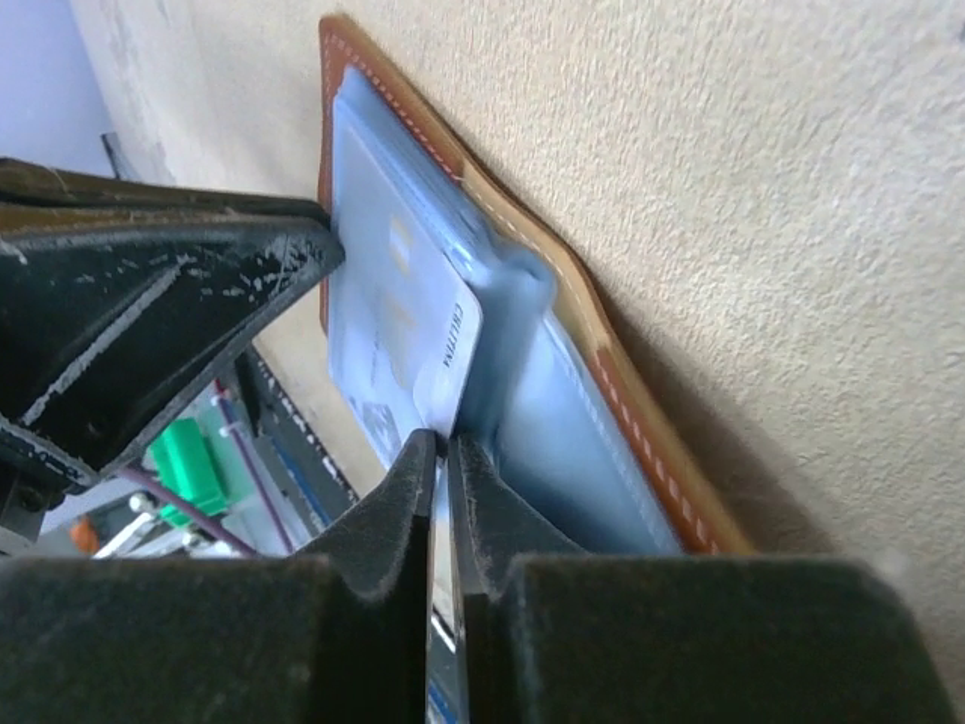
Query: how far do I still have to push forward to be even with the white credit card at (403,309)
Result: 0.014 metres
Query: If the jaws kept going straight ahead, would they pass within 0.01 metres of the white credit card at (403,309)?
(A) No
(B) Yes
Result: A
